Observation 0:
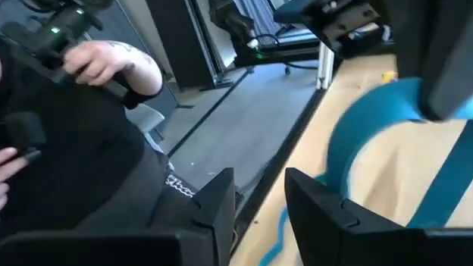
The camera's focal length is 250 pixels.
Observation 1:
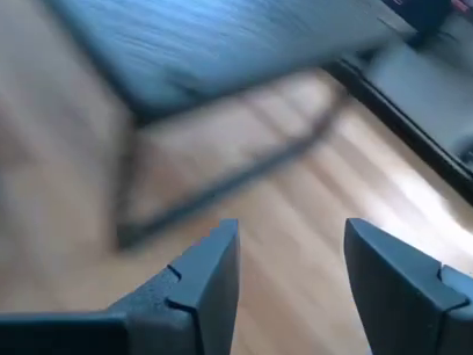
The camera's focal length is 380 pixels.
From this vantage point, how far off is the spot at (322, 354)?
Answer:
0.25 m.
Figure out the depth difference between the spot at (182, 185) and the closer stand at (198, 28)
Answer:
0.11 m.
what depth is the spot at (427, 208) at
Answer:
0.36 m.
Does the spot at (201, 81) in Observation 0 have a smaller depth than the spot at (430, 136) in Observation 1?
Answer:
No.
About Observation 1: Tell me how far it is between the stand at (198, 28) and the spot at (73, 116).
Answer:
0.16 m.
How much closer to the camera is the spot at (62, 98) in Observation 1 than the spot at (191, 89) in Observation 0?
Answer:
2.57 m.
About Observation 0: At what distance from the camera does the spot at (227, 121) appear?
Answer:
2.04 m.
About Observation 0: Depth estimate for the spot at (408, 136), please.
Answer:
0.29 m.
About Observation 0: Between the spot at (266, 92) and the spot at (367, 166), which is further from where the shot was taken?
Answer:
The spot at (266, 92).
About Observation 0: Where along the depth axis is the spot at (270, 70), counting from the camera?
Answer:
2.50 m.
